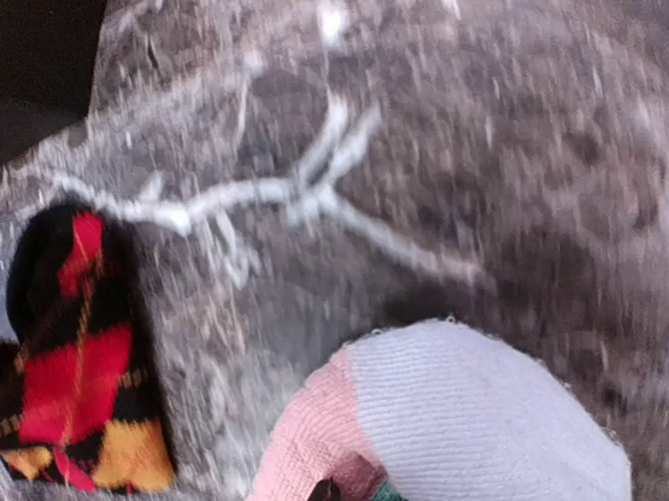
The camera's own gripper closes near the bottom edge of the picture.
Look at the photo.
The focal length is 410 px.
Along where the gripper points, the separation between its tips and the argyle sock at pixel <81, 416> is 0.013 m.
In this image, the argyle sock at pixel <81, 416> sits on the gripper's left.
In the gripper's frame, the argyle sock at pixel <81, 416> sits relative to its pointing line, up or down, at 0.008 m up.
